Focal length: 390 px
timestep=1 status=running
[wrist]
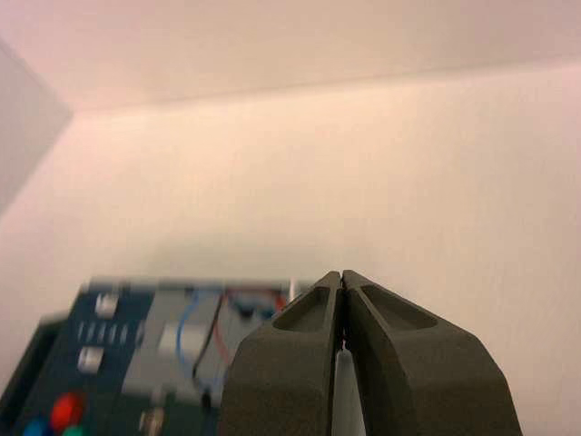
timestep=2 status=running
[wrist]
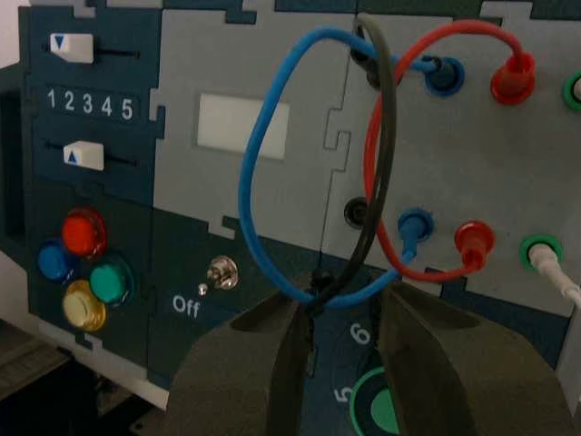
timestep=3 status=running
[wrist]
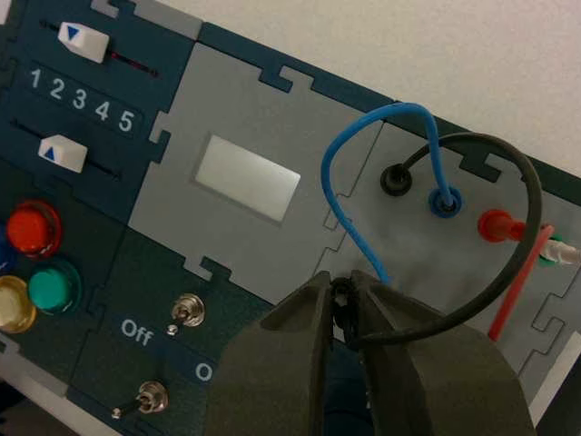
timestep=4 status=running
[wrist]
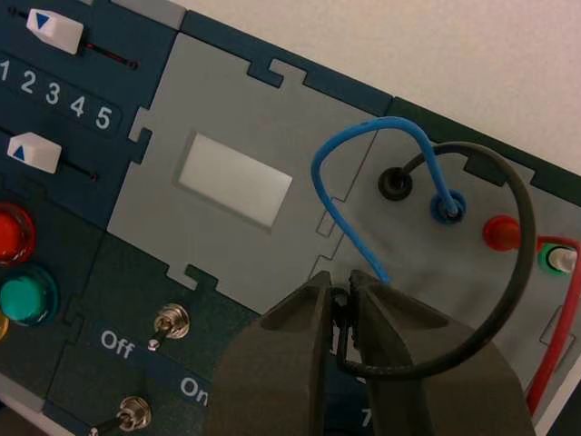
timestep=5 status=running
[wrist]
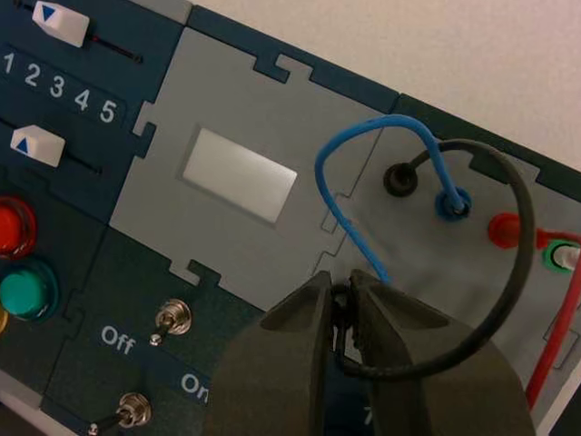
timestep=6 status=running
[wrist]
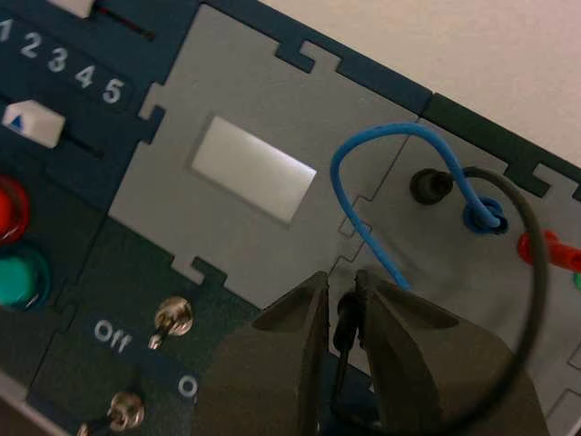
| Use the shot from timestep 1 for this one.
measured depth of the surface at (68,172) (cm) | 77.1 |
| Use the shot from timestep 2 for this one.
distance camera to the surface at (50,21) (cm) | 22.6 |
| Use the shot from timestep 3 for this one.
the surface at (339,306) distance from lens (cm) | 12.5 |
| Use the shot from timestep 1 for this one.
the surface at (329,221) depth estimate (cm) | 48.7 |
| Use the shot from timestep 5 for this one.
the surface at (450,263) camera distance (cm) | 15.2 |
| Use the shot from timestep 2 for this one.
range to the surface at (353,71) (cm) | 15.3 |
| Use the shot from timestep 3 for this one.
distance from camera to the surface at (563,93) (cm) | 21.6 |
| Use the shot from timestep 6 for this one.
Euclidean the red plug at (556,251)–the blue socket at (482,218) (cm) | 2.5 |
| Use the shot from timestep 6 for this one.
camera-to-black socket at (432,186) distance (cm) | 14.0 |
